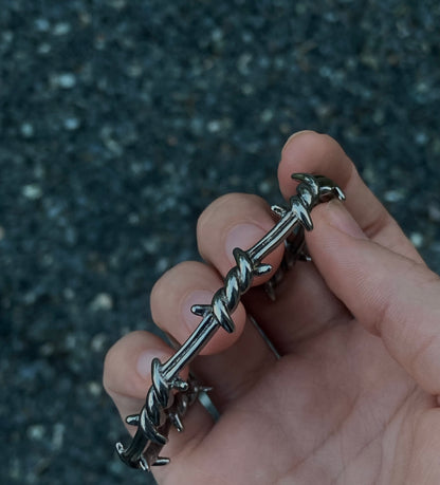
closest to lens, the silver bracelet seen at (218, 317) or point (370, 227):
silver bracelet seen at (218, 317)
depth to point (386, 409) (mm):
196
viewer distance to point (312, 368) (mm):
205
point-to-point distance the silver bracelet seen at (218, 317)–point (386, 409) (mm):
46
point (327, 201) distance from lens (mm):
192
